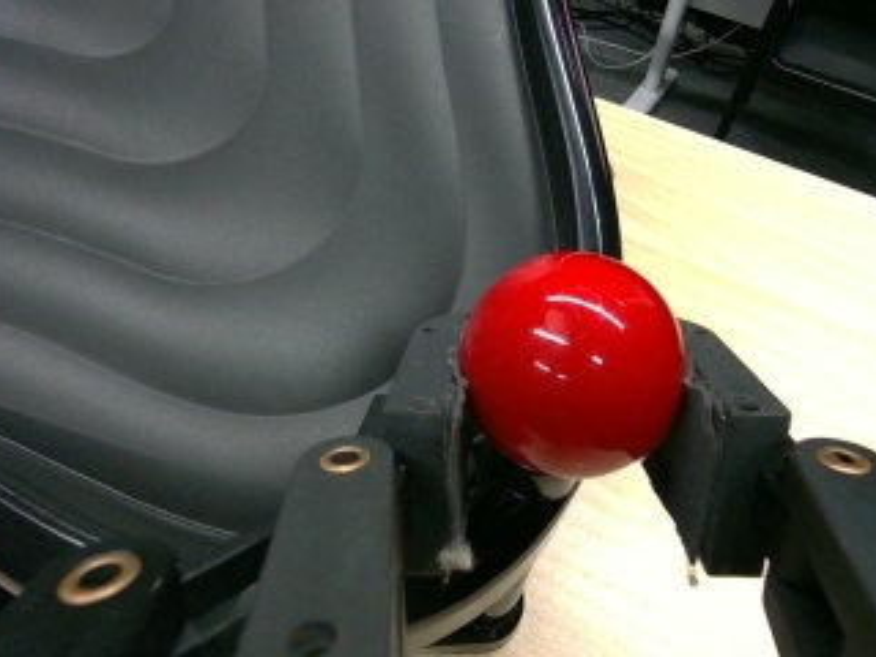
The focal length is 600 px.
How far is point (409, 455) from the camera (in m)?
0.075
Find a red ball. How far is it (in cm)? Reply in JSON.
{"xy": [573, 346], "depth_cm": 8.2}
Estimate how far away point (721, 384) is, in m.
0.082
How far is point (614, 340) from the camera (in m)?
0.082
